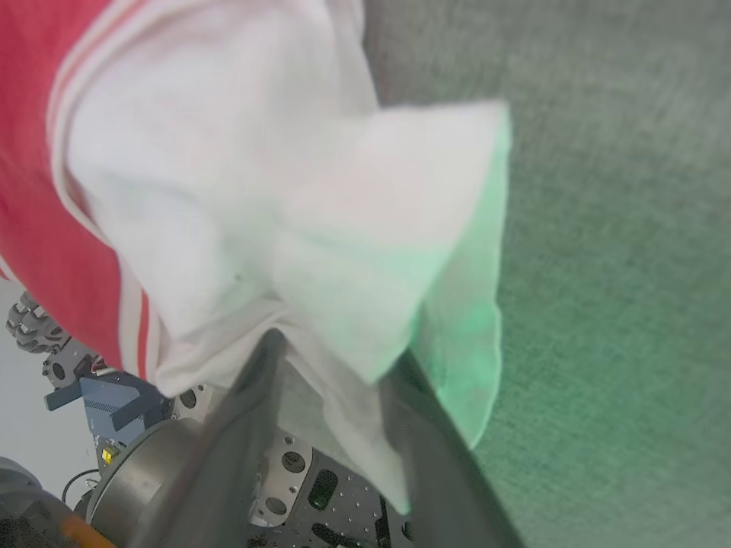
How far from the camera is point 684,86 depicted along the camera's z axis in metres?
0.061

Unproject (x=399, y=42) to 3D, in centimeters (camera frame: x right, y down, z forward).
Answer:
(0.6, -4.3, 7.1)

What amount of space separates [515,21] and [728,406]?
80mm

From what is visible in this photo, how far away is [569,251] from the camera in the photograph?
2.96 inches

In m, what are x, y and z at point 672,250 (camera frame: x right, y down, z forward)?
(0.052, -0.004, 0.070)

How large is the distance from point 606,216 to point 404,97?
42mm

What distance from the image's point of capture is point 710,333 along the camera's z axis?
0.072 m

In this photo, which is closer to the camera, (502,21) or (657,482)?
(502,21)

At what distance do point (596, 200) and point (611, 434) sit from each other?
0.171ft

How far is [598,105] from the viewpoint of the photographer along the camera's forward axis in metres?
0.065

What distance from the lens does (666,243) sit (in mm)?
69

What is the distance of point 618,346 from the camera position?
0.079 metres

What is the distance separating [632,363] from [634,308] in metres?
0.012

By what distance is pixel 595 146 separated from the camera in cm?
6.7

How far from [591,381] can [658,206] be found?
3.8 cm

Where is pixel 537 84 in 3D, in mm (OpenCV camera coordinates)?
(29, -32, 66)

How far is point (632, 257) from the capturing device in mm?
72

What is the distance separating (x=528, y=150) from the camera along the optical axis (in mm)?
71
